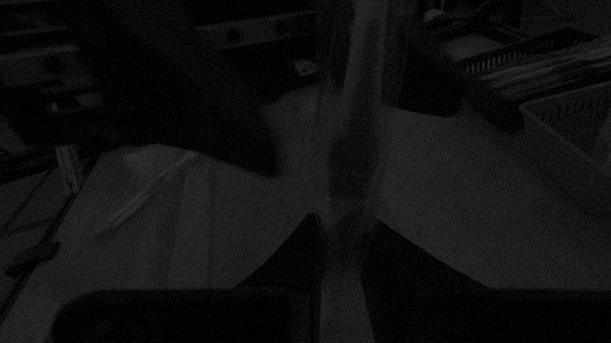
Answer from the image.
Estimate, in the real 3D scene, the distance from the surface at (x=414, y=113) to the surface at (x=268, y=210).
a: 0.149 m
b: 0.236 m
b
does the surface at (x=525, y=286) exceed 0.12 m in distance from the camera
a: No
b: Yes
b
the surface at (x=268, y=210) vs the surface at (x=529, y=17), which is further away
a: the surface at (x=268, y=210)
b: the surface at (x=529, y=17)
b
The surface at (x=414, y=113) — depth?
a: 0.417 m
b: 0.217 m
a
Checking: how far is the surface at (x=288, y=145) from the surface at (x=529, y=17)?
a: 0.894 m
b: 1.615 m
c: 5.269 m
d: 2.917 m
d
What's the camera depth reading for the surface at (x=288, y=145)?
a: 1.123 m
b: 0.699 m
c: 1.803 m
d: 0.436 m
d
